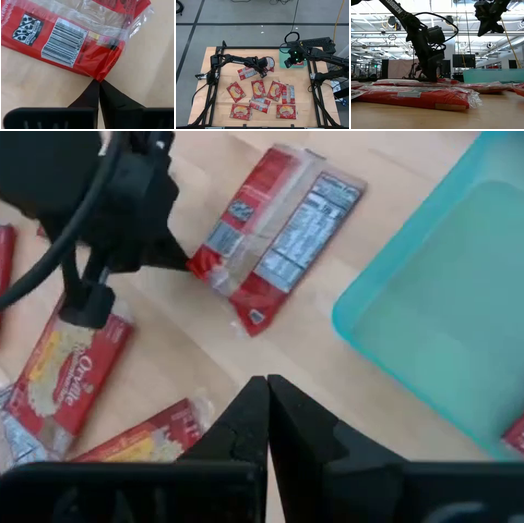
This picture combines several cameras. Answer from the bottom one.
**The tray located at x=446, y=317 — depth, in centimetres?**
28.3 cm

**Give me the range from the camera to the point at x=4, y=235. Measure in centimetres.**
41.6 cm

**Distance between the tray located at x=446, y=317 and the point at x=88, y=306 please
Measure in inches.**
10.7 in

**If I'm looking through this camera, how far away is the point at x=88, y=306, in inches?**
9.8 in

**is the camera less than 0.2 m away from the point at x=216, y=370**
no

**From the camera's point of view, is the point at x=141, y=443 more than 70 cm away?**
no

